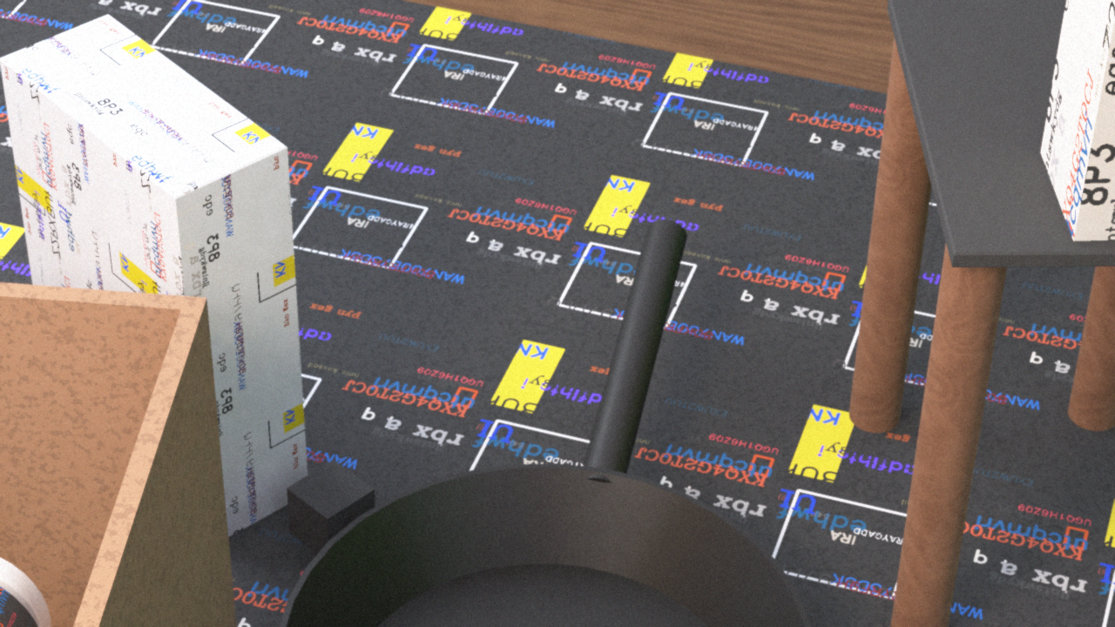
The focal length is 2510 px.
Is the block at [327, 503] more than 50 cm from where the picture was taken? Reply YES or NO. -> YES
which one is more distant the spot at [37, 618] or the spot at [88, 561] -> spot at [88, 561]
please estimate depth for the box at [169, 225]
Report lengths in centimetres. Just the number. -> 110.6
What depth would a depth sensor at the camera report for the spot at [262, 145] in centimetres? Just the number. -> 112.1
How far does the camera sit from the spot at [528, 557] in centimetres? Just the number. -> 121.3
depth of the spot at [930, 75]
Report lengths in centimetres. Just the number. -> 111.9
